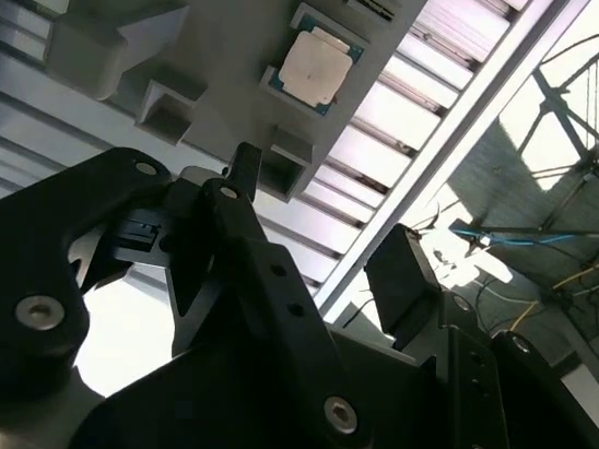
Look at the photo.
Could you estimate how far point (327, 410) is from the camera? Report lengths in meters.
0.063 m

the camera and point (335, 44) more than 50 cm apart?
no

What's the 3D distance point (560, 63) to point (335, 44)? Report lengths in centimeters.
105.1 cm

